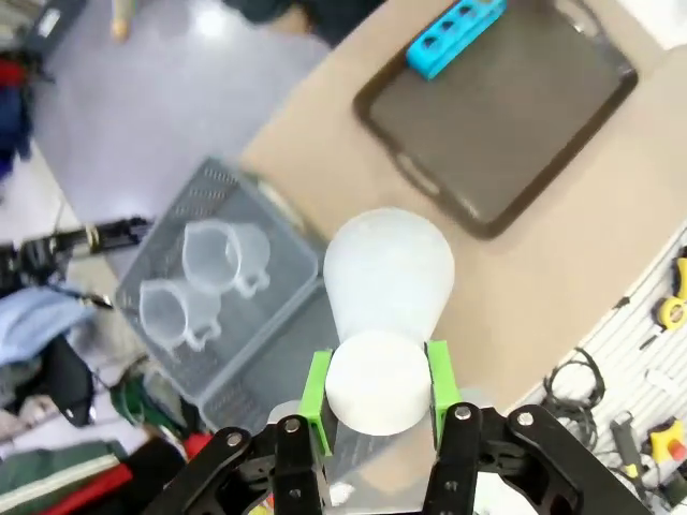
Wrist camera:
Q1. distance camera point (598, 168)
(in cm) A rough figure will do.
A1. Roughly 49 centimeters.

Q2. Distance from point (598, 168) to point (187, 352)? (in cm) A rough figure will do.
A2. Roughly 72 centimeters.

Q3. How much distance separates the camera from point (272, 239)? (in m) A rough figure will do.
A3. Roughly 0.61 meters.

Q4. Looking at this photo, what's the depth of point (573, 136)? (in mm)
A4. Roughly 490 millimeters.

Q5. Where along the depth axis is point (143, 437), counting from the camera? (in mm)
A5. Roughly 1738 millimeters.

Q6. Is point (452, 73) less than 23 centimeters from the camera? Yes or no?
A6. No.

